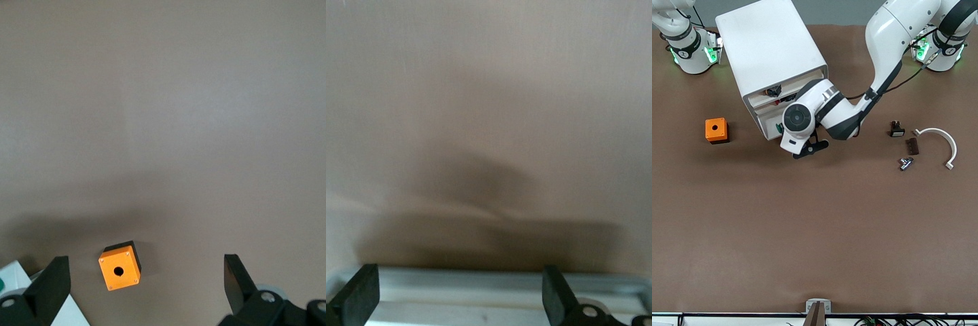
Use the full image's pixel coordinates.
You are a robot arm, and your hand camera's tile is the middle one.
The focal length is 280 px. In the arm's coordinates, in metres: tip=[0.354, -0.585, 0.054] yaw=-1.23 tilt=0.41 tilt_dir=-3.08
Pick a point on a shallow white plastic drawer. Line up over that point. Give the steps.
Shallow white plastic drawer: pixel (498, 291)
Spot straight below the gripper: (474, 217)
Offset right in the picture ≈ 0.021 m
Offset up in the picture ≈ -0.060 m
Picture right, in the arm's axes = (cos(yaw), sin(yaw)) = (cos(-1.23), sin(-1.23)) = (0.334, -0.942)
Picture up, in the arm's axes = (-sin(yaw), cos(yaw)) = (0.942, 0.334)
Move = offset right × picture right + offset up × picture up = 0.021 × (0.334, -0.942) + (-0.060) × (0.942, 0.334) = (-0.050, -0.040) m
Target = tip + move = (0.354, -0.585) + (-0.050, -0.040) = (0.304, -0.625) m
Length of the move = √((-0.050)² + (-0.040)²) = 0.064 m
Lined up before the move (within 0.02 m)? 0.064 ≥ 0.02, so no
